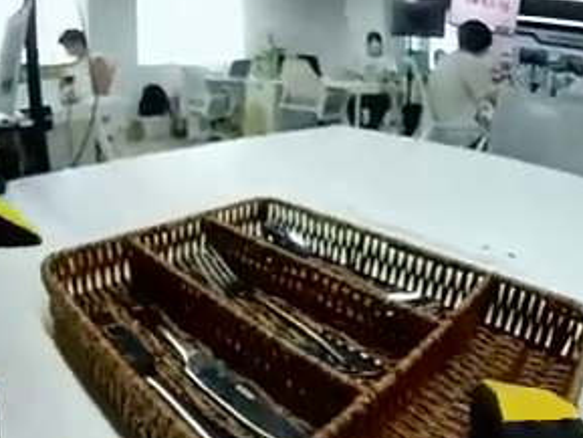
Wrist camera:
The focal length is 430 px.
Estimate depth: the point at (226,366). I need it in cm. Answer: about 26.8 centimetres
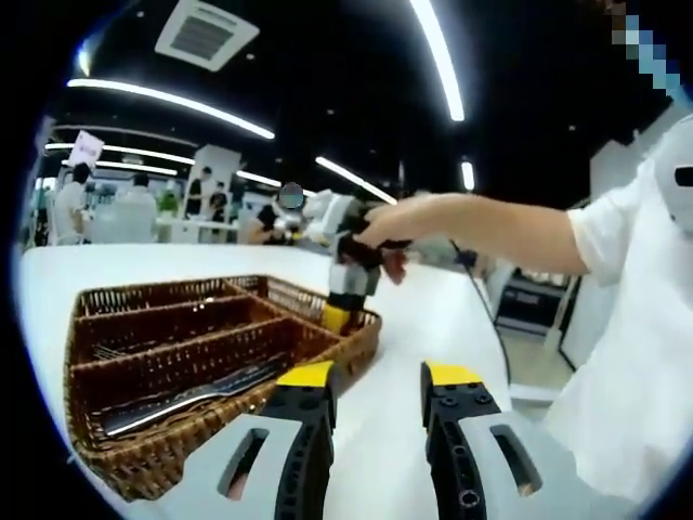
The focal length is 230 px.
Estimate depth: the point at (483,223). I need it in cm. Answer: about 24.3 centimetres
